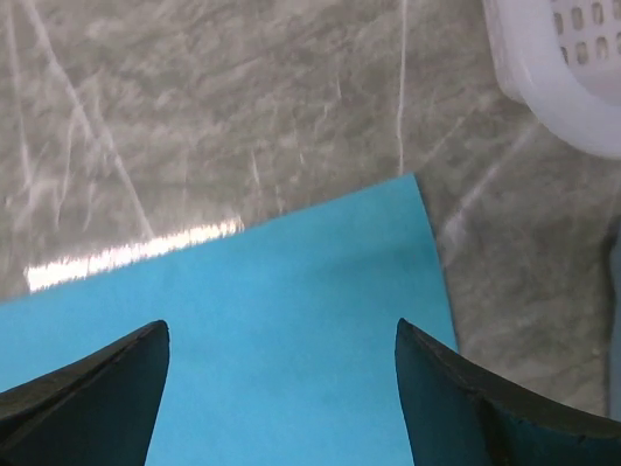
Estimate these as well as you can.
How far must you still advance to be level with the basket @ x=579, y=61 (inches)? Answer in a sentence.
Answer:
Along where the gripper points, the separation between its tips and the basket @ x=579, y=61 is 5.6 in.
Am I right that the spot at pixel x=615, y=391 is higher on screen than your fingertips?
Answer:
No.
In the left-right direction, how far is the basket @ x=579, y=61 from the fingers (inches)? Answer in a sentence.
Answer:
Measured sideways from the fingers, the position of the basket @ x=579, y=61 is 5.6 in right.
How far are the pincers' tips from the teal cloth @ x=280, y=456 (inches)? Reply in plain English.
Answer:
Straight-line range from the fingertips to the teal cloth @ x=280, y=456: 5.3 in.
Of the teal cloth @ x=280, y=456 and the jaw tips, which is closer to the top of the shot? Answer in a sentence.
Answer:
The jaw tips are nearer the top of the shot than the teal cloth @ x=280, y=456.
